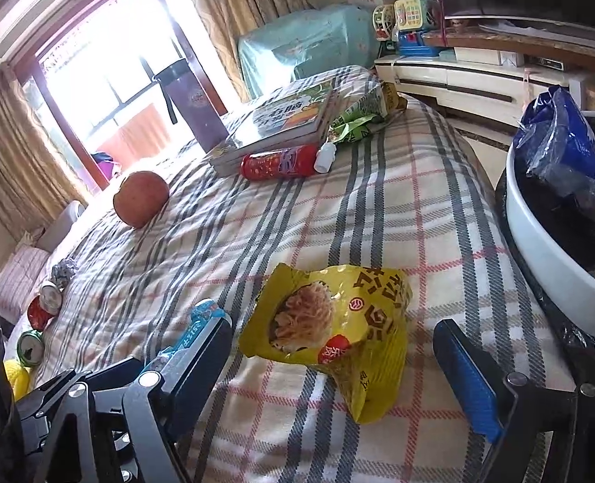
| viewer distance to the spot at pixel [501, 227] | 13.4 cm |
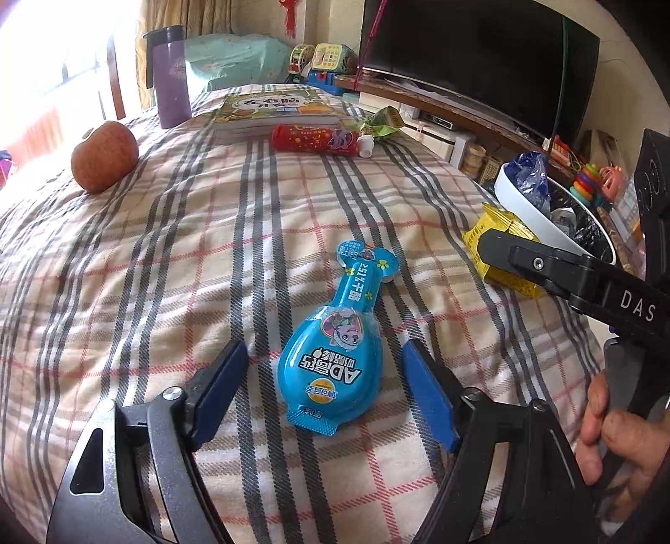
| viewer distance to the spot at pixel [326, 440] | 9.4 cm |
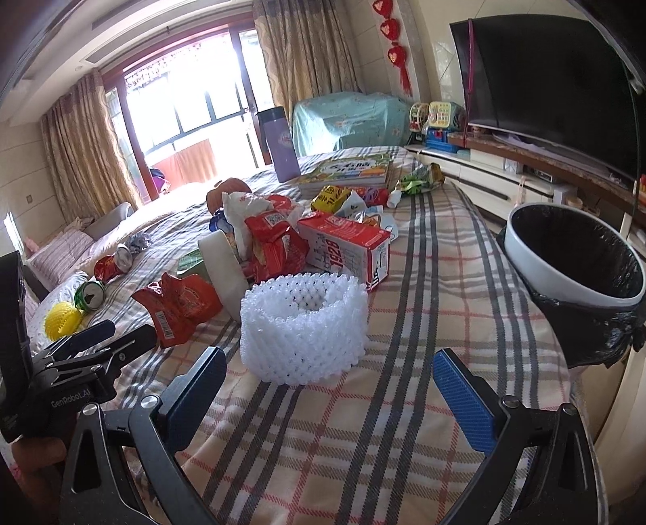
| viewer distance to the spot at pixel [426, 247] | 24.5 cm |
